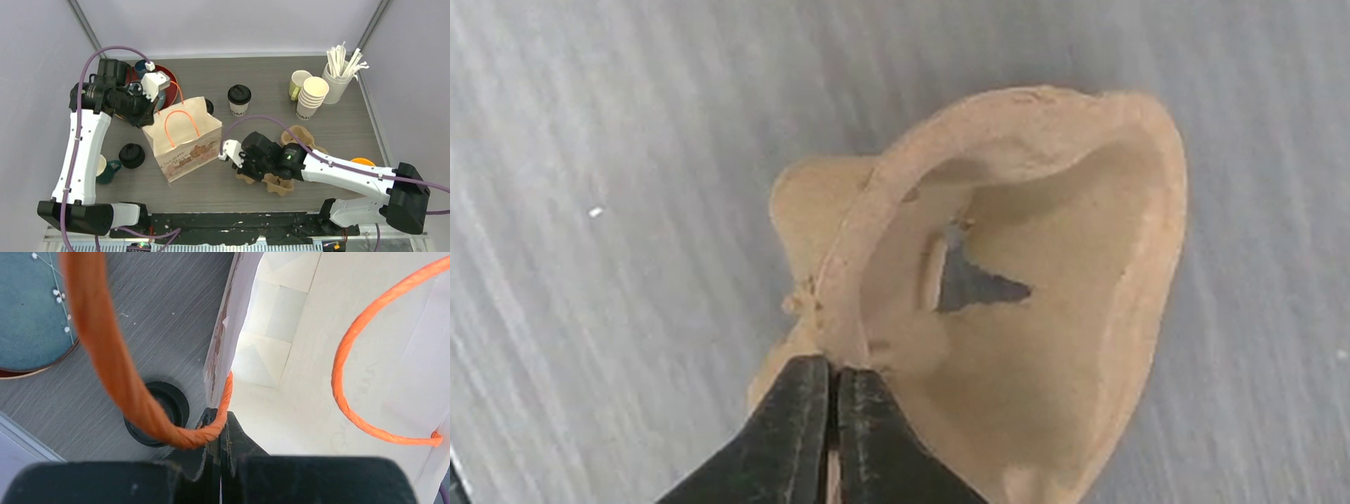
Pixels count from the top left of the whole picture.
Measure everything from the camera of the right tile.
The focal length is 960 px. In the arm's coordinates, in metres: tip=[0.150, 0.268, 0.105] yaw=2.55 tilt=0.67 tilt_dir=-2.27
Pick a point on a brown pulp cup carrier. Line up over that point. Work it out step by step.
Brown pulp cup carrier: pixel (1039, 263)
Where the gripper would land: (802, 269)
Error right in the image ≈ 0.050 m
Error up in the image ≈ 0.008 m
Image right, in the arm's axes = (cos(yaw), sin(yaw)) = (cos(2.55), sin(2.55)) = (-0.830, 0.558)
Image up, in the arm's axes = (-sin(yaw), cos(yaw)) = (-0.558, -0.830)
Move = error right × image right + error up × image up = 0.050 × (-0.830, 0.558) + 0.008 × (-0.558, -0.830) = (-0.046, 0.021) m
Goal = tip + move = (0.150, 0.268) + (-0.046, 0.021) = (0.104, 0.289) m
Length of the move = √((-0.046)² + 0.021²) = 0.051 m
Lined up before moving (within 0.02 m)? 0.051 ≥ 0.02, so no
